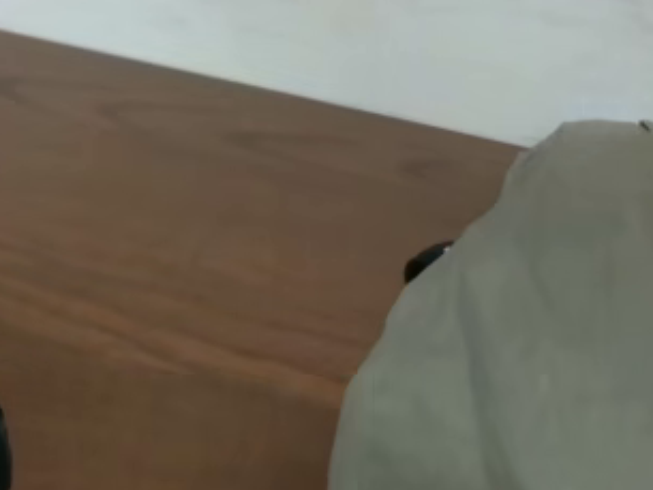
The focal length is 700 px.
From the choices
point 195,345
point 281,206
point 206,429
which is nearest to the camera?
point 206,429

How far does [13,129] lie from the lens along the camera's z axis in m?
0.491

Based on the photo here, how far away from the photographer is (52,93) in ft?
1.788

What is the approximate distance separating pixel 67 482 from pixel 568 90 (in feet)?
1.574

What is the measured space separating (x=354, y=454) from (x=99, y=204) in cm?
22.8

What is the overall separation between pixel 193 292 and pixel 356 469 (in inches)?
5.32

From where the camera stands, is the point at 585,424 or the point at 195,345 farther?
the point at 195,345

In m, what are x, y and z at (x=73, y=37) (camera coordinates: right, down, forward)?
(-0.227, -0.188, 0.624)

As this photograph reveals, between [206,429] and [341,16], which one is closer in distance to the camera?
[206,429]

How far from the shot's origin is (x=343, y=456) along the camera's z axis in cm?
30.5

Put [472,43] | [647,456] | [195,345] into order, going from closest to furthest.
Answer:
[647,456], [195,345], [472,43]

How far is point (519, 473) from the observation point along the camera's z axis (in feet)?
0.918

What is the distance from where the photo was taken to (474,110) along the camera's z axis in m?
0.597

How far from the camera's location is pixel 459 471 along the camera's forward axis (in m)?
0.300

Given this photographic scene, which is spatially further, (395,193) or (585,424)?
(395,193)

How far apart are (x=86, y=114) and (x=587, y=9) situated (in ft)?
1.310

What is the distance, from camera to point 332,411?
1.069 feet

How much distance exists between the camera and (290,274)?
0.405m

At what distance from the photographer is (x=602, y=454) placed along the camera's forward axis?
10.97 inches

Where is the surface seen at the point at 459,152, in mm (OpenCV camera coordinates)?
(112, -77, 575)

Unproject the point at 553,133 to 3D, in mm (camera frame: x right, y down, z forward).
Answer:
(191, -94, 573)

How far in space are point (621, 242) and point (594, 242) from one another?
1.7 centimetres

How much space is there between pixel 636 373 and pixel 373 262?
0.545 feet
